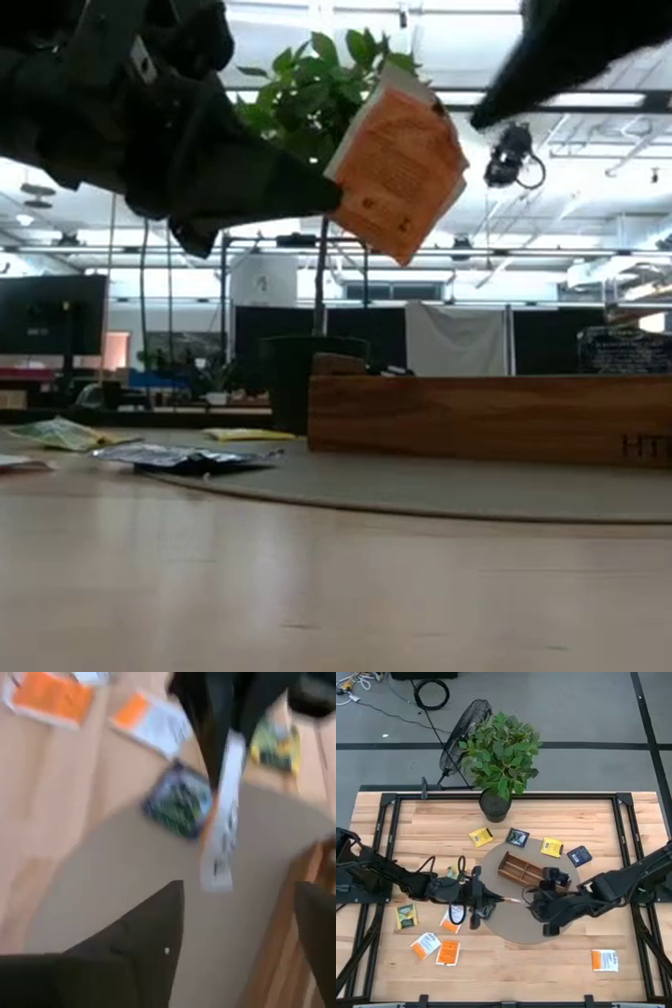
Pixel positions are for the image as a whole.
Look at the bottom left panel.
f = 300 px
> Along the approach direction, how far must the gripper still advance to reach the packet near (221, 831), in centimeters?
1.2
